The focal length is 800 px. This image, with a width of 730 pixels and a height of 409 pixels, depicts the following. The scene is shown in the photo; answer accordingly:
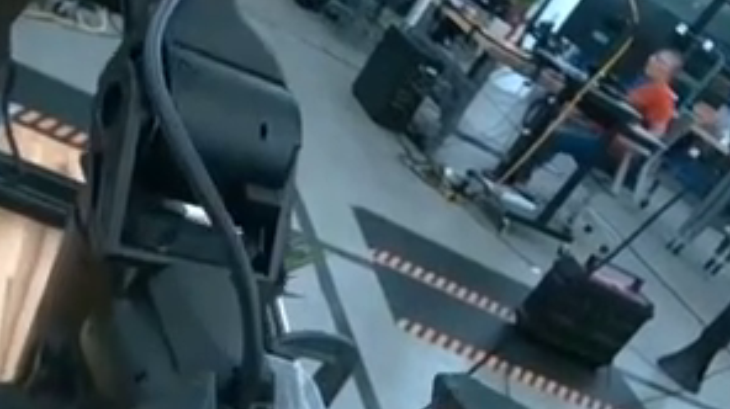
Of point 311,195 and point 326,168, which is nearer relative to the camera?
point 311,195

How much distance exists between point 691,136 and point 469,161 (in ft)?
4.467

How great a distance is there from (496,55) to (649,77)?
2.959 feet

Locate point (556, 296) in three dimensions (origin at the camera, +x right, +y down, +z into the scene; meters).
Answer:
(0.836, 0.420, 3.683)

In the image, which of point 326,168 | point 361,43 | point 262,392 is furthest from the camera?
point 361,43

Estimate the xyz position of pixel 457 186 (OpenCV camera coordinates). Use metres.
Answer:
(0.551, -0.105, 5.094)

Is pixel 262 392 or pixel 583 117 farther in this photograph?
pixel 583 117

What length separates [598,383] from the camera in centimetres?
381.5

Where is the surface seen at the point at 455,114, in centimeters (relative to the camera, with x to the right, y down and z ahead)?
(56.3, -57.6, 540.3)

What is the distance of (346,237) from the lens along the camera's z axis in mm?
3577

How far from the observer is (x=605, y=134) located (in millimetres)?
5035

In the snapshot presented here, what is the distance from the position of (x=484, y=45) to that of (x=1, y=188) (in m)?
4.627

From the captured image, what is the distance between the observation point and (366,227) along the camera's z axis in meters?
3.802

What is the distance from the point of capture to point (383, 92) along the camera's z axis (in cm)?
543.6

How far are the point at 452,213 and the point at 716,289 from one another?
2.332 metres

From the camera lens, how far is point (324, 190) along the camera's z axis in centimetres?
388.3

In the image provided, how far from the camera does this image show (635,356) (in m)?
4.439

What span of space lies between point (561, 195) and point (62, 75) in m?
3.157

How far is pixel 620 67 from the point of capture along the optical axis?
5.052 m

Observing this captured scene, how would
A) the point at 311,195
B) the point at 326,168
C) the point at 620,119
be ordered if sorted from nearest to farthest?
the point at 311,195 → the point at 326,168 → the point at 620,119

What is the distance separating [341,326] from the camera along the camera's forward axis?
2.846 meters

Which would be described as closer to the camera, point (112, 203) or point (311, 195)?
point (112, 203)
